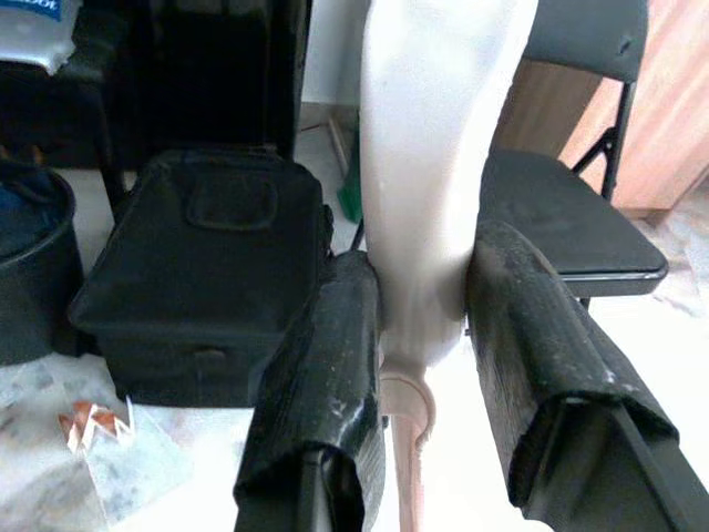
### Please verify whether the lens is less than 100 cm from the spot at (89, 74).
Yes.

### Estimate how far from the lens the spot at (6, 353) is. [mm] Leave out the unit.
769

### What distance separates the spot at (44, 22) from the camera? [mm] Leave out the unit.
661

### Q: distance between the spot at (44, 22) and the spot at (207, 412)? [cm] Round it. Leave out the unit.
67

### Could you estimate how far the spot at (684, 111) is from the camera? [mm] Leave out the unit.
1239

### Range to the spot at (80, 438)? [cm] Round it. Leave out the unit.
73

